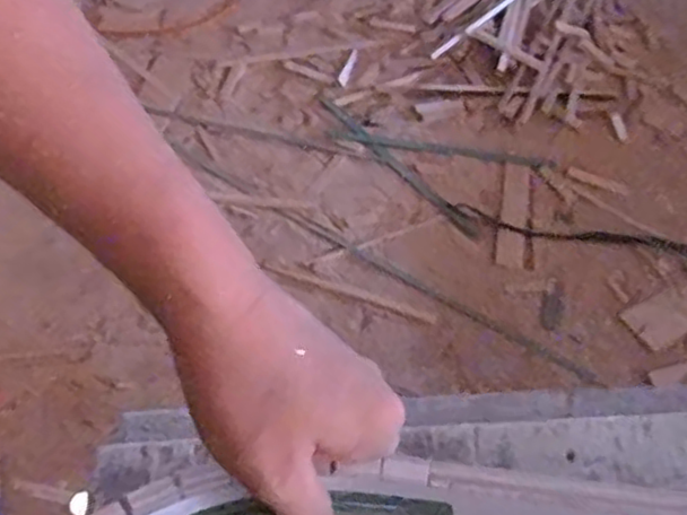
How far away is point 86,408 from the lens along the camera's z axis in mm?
493

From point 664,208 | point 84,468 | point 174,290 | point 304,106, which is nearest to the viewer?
point 174,290

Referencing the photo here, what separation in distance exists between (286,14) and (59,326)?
164.6 centimetres

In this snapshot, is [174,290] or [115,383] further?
[115,383]

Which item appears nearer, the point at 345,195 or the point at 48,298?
the point at 48,298

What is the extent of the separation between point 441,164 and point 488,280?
0.304 meters

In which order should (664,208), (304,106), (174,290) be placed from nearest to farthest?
(174,290), (664,208), (304,106)

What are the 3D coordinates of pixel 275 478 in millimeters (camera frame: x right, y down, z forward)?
(-26, 86, 305)

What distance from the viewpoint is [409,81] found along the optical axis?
181.1cm

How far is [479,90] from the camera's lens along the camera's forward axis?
1785 mm

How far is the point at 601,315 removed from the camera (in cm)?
150.3

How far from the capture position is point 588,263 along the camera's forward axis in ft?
5.139

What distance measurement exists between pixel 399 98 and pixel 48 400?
55.83 inches

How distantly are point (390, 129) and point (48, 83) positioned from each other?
59.55 inches

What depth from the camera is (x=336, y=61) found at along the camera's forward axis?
6.265 ft

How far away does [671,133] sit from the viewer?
176.5 centimetres

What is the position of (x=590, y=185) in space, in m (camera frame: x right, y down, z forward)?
(0.544, -0.158, 1.687)

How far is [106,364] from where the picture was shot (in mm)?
501

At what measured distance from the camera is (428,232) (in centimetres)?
165.7

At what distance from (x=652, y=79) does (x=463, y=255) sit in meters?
0.687

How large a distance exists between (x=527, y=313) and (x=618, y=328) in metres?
0.177

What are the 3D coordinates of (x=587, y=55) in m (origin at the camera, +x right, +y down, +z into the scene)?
(0.597, -0.494, 1.878)

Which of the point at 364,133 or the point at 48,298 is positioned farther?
the point at 364,133
